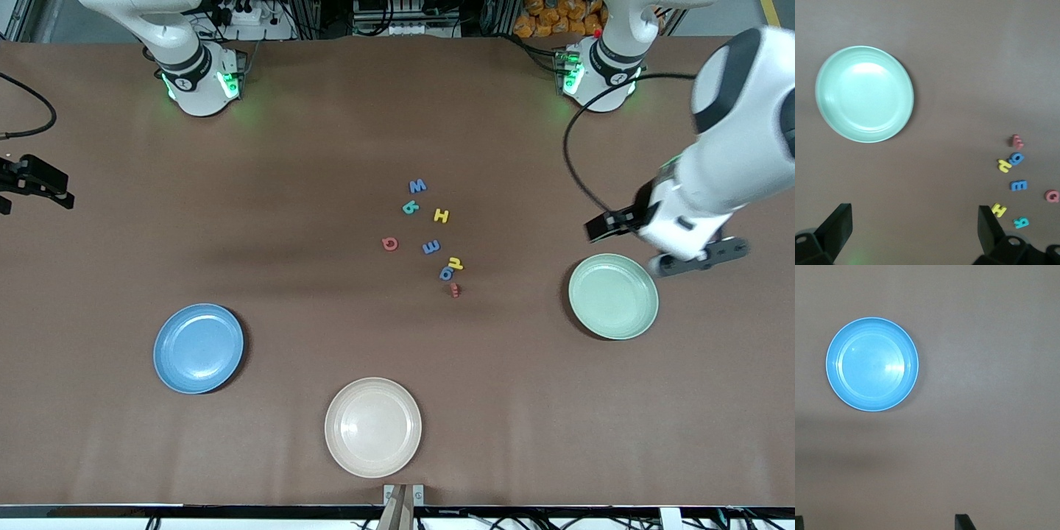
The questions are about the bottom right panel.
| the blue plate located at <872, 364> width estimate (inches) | 8 |
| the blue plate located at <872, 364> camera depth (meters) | 0.56 |
